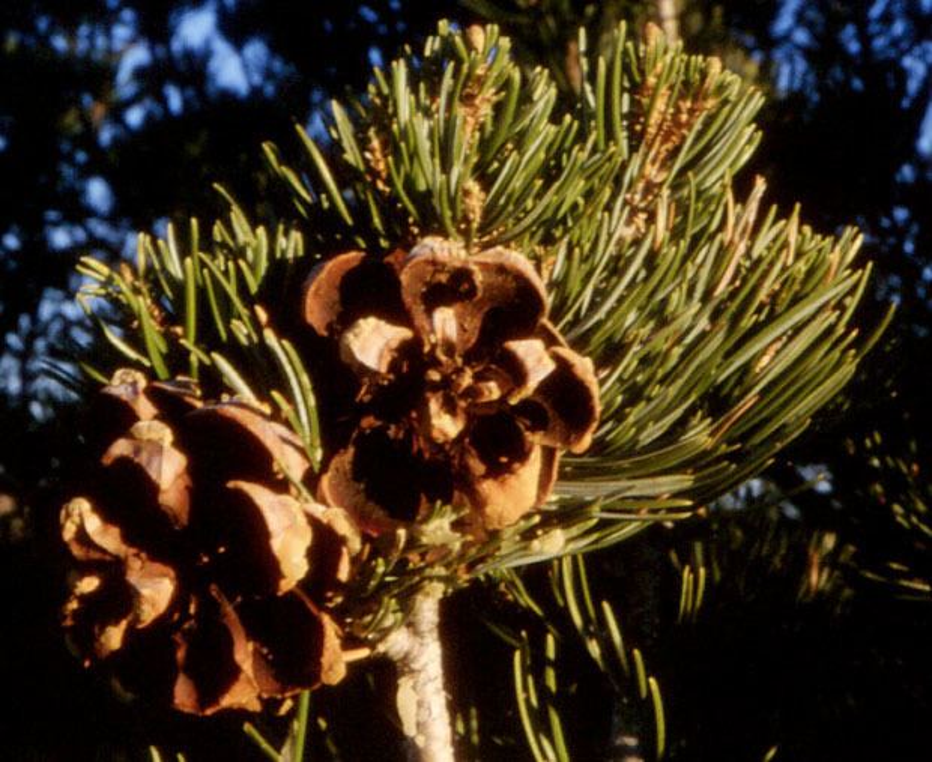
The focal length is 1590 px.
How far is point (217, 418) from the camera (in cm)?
21.5
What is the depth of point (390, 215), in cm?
25.1
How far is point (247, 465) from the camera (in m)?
0.22
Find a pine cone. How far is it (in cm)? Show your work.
Pixel: (200, 555)
Edge pixels: (134, 371), (254, 708)
Size in pixels = √((254 − 134)² + (708 − 371)²) = 358 px
Physical size ≈ 5.0 cm
Distance from the camera = focal length × physical size / size in pixels = 1590 × 5.0 / 358 = 22.2 cm
